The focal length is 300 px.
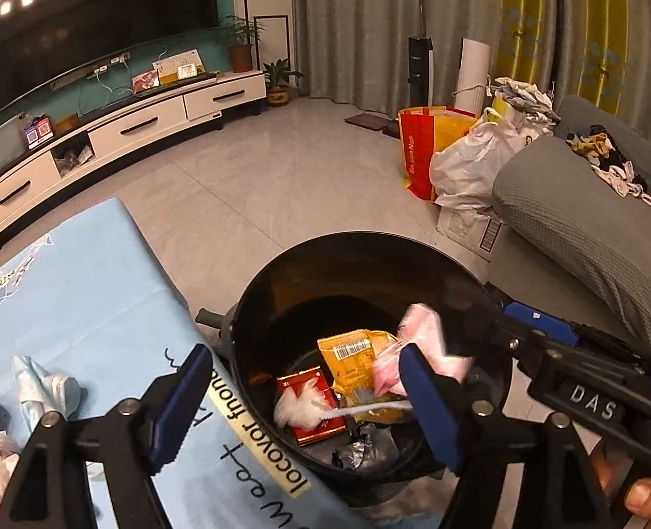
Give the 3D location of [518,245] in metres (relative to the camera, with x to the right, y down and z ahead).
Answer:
(0.431, -0.044, 0.561)

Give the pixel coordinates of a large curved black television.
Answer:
(89, 32)

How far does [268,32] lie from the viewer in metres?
1.77

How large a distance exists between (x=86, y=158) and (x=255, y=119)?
1.15 m

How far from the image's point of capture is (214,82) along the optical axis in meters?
1.51

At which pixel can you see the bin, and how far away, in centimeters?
(267, 293), 25.7 centimeters

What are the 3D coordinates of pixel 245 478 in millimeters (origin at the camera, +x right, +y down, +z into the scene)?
(-45, 127, 139)

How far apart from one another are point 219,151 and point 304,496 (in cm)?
163.3

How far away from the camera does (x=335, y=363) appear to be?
0.33m

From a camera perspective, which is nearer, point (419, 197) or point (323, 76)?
point (419, 197)

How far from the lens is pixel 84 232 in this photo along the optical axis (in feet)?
0.99

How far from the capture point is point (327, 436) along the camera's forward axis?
28.2 cm

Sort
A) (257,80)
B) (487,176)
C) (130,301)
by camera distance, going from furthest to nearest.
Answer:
(257,80) → (487,176) → (130,301)

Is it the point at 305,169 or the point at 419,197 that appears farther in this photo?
the point at 305,169

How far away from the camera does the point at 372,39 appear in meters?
1.61

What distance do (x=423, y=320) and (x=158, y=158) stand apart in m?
1.72

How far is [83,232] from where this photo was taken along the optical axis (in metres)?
0.30

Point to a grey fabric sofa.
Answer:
(582, 221)

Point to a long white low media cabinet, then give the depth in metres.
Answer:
[118, 138], 1.257 metres

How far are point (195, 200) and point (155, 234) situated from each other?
23.2 cm

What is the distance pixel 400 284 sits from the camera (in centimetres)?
31.5
